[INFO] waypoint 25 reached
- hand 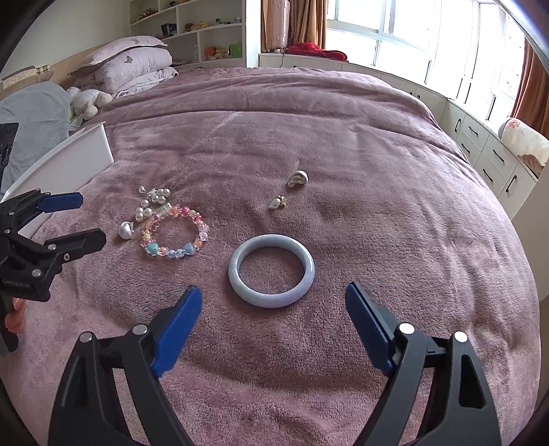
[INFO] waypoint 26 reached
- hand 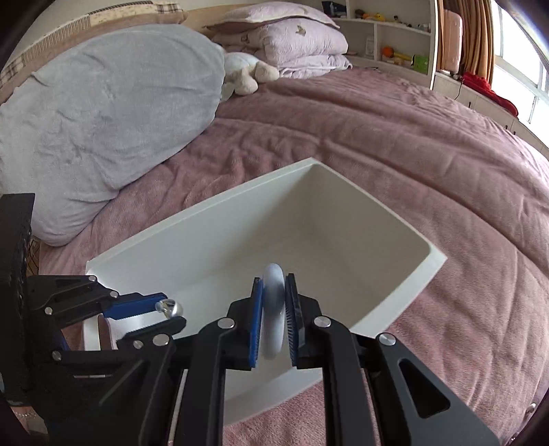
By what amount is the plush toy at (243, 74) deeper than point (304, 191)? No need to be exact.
38 cm
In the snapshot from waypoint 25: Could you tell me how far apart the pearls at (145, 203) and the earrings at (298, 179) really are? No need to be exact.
20 cm
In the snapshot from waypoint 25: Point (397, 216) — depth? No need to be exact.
21 cm
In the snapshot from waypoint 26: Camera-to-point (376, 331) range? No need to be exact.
10 cm
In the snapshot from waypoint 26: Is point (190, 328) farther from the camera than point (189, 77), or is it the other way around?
point (189, 77)
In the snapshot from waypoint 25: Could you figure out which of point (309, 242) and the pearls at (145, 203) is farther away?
the pearls at (145, 203)
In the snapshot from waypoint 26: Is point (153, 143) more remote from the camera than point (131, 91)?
yes
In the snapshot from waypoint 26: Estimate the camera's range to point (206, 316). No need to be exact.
21 cm
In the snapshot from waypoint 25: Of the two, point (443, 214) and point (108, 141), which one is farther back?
point (108, 141)
